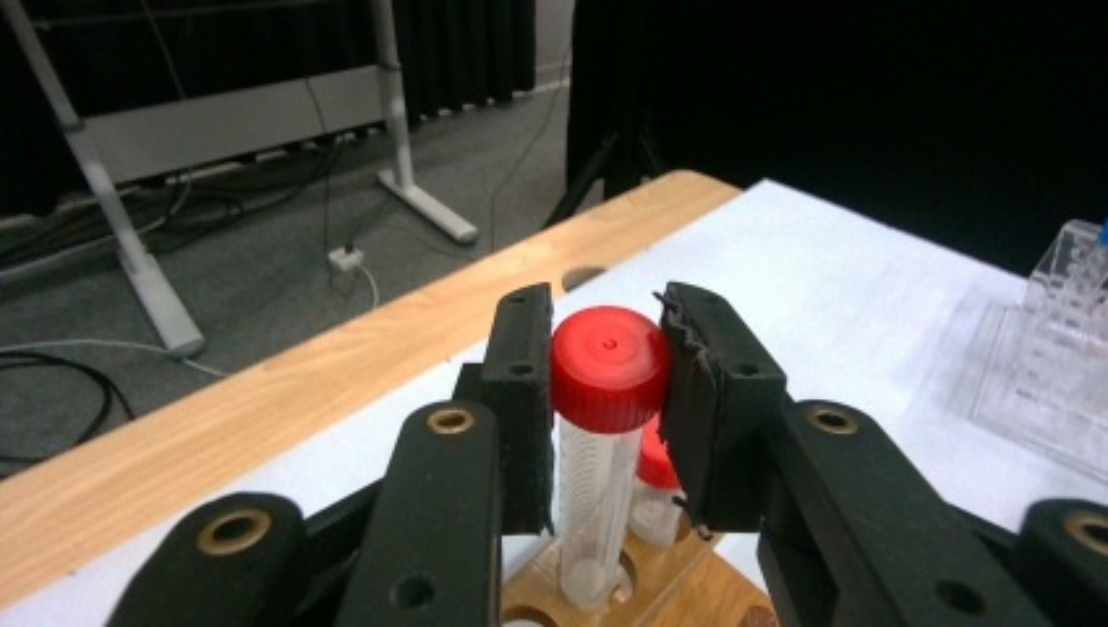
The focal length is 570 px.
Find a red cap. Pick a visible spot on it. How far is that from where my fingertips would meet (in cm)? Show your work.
Where the fingertips would meet: at (602, 352), depth ~ 11.4 cm
Red cap: at (610, 348), depth ~ 9.2 cm
Forward = object depth - fingertip depth = 9.2 - 11.4 = -2.2 cm
Right of the fingertips ~ -0.1 cm
Down from the fingertips ~ -0.2 cm
Total distance = sqrt(forward**2 + right**2 + down**2) = sqrt((-2.2)**2 + (-0.1)**2 + (-0.2)**2) = 2.2 cm
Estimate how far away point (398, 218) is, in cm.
170.5
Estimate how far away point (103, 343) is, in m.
1.25
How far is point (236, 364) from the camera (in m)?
1.21
